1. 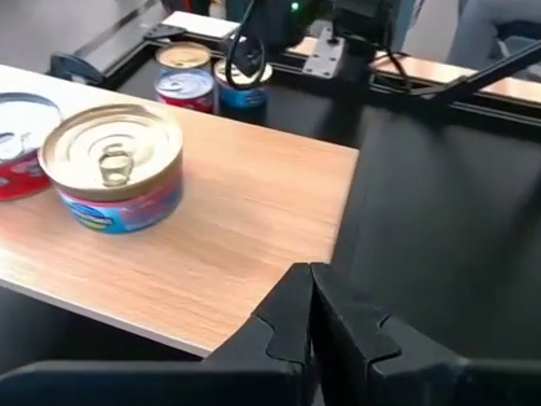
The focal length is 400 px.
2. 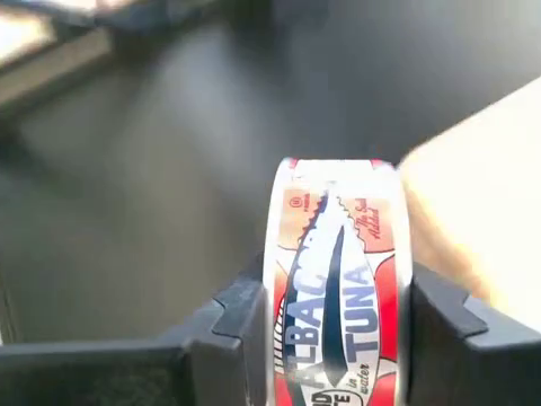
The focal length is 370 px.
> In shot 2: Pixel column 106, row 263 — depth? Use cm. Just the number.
35.4
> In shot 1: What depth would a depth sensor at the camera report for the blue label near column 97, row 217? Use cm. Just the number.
24.9
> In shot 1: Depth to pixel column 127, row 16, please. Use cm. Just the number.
297.6
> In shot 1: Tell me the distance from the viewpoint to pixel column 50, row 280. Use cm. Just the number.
23.4
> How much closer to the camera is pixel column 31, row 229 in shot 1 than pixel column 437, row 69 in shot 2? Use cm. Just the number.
9.9
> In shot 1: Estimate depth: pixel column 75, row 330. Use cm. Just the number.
36.9
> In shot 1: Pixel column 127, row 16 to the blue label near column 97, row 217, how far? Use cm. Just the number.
319.2
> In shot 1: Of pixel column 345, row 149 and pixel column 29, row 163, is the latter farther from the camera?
no
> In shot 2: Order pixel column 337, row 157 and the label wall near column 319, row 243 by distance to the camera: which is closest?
label wall near column 319, row 243
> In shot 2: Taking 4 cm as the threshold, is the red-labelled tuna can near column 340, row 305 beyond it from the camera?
yes
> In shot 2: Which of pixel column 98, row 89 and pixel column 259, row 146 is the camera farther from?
pixel column 98, row 89
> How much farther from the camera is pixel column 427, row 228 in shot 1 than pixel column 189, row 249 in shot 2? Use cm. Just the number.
13.3
